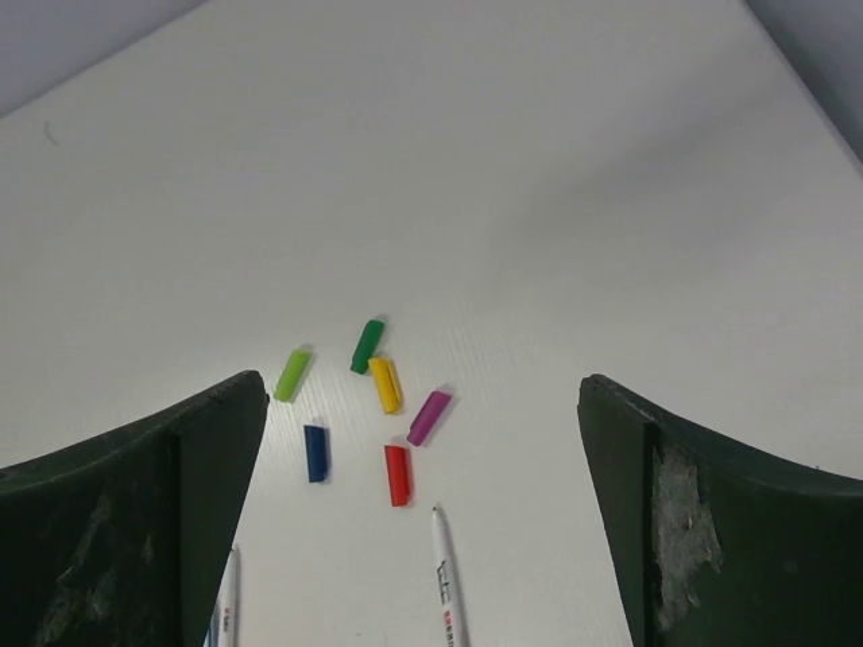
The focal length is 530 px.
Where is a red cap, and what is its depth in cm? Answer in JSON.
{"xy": [397, 454], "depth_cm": 36.6}
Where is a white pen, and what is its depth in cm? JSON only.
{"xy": [451, 599], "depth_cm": 33.8}
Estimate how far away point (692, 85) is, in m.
0.382
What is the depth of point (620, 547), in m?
0.117
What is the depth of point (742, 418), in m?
0.323
